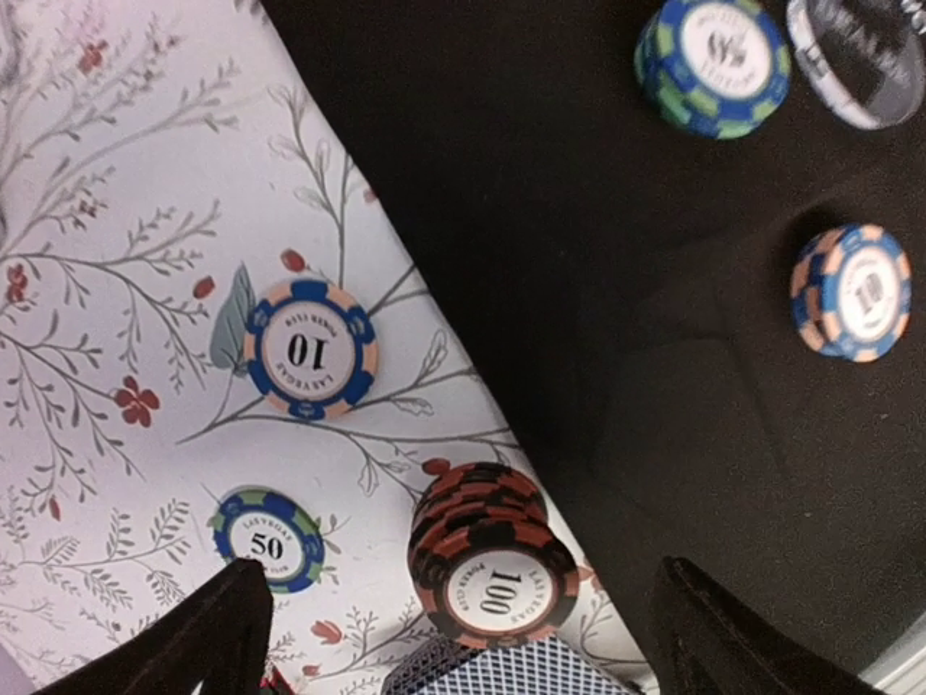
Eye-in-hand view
The lateral offset of the blue-white chip at column 310, row 339 from the gripper fingertips is 4.2 cm left.
Only counting the approach direction, the blue-white chip at column 310, row 339 is forward of the fingertip plane by 5.8 cm.
To bring the jaws onto the blue-white chip at column 310, row 339 vertically in the wrist view, the gripper should travel 3.0 cm up.
